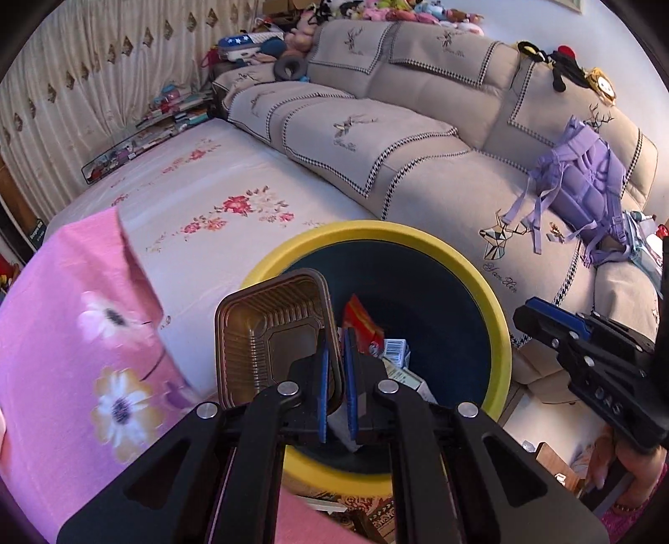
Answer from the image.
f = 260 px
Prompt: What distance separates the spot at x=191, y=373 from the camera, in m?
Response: around 0.587 m

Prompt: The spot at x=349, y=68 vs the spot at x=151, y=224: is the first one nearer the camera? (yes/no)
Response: no

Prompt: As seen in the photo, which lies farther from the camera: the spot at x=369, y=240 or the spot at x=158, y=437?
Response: the spot at x=369, y=240

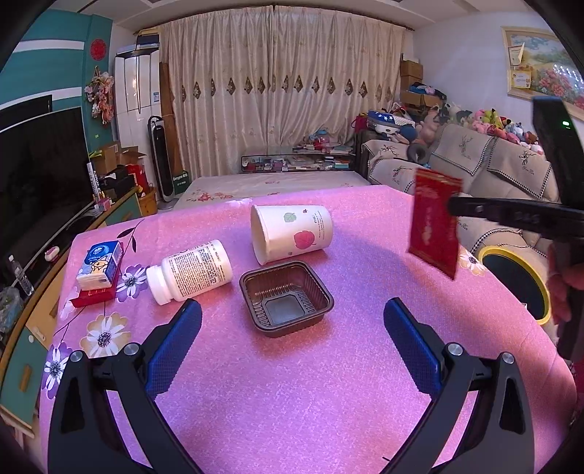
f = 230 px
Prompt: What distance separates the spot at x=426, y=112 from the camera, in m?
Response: around 1.828 m

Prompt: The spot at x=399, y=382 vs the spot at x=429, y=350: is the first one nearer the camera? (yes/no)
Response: no

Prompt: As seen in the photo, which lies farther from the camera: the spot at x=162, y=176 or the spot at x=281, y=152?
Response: the spot at x=281, y=152

